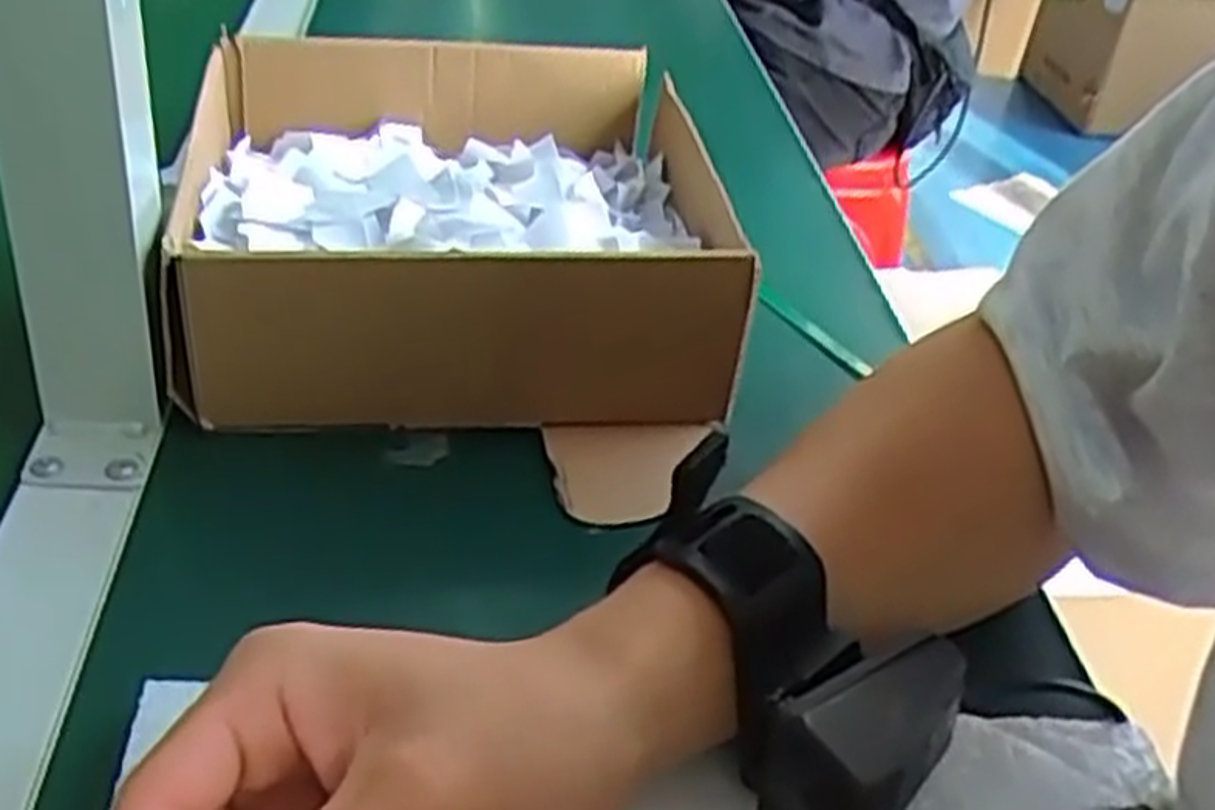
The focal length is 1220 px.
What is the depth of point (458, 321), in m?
0.480
